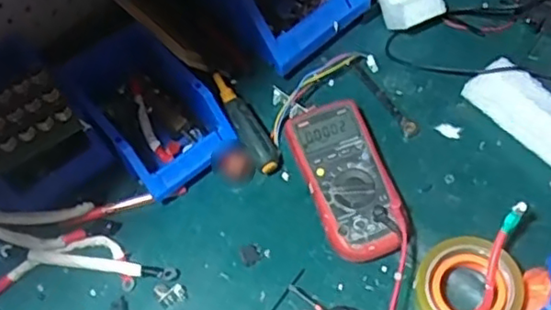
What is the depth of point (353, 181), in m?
0.66
